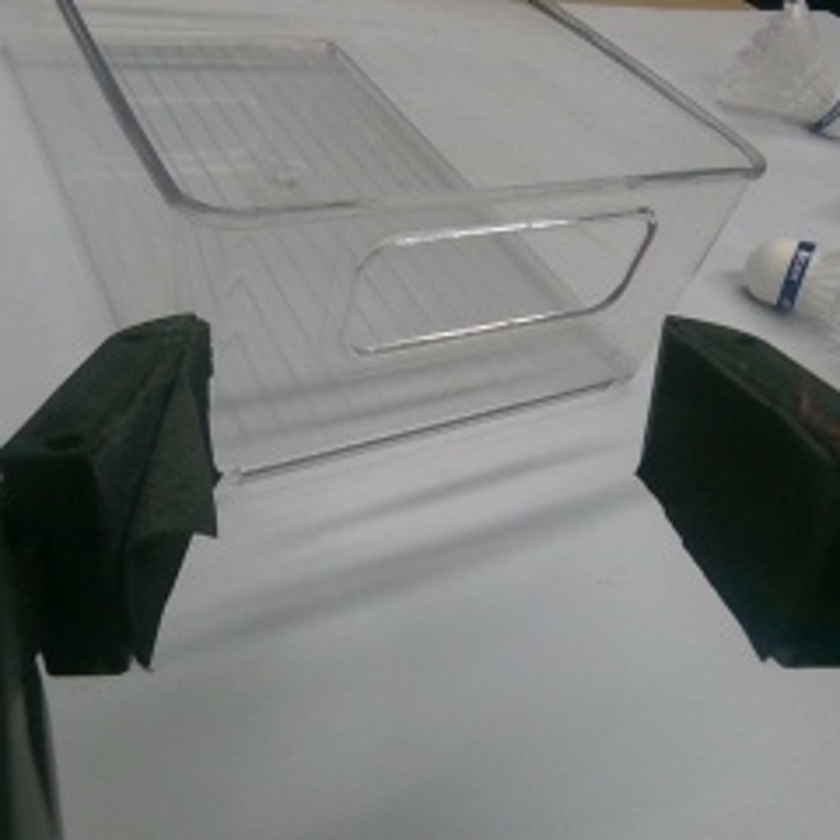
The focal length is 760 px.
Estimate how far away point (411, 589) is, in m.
0.176
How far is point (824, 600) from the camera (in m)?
0.080
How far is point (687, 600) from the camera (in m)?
0.193
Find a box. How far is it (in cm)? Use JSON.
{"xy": [260, 124], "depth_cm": 31.4}
